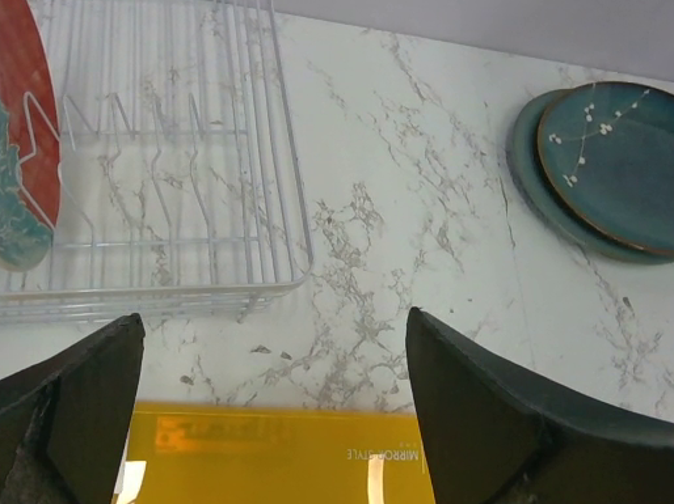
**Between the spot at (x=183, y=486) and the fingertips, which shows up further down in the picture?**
The spot at (x=183, y=486)

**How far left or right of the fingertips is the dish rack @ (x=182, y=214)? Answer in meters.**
Left 0.082 metres

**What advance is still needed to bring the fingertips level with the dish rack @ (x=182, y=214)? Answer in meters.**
0.238 metres

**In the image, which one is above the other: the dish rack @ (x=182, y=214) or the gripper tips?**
The dish rack @ (x=182, y=214)

